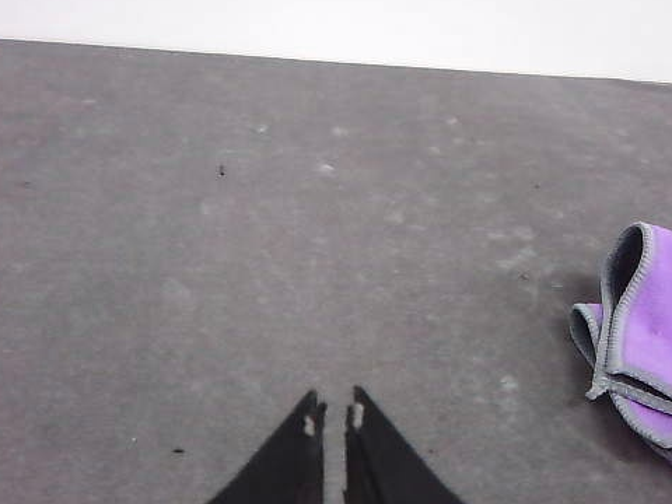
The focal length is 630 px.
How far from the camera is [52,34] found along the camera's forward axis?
0.67 meters

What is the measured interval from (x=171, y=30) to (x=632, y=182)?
47.7cm

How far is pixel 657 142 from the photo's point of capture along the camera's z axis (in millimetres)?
597

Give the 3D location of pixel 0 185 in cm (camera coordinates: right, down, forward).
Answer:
(-21.5, -4.3, 41.0)

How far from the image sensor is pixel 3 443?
0.25 m

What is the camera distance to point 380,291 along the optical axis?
0.35 meters

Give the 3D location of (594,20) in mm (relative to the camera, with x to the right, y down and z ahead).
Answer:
(287, -258, 715)

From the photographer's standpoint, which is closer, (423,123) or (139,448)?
(139,448)

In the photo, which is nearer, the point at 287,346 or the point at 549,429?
the point at 549,429

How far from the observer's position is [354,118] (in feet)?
1.89

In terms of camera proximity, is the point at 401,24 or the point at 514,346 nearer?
the point at 514,346

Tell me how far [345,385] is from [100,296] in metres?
0.14

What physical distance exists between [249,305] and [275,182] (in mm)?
145

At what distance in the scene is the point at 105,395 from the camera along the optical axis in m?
0.27

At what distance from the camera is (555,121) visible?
0.62 meters

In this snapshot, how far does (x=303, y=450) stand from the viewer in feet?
0.33

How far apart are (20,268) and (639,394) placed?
311 mm

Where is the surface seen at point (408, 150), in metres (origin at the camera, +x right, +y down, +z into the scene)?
(0.059, -0.084, 0.525)

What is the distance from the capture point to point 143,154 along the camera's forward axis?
470 mm

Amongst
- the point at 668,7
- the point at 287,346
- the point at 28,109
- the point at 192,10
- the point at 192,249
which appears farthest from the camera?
the point at 668,7

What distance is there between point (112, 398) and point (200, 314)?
0.215ft

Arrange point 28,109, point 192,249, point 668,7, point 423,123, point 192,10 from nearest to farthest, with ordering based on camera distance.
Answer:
1. point 192,249
2. point 28,109
3. point 423,123
4. point 192,10
5. point 668,7

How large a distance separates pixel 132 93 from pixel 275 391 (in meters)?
0.39
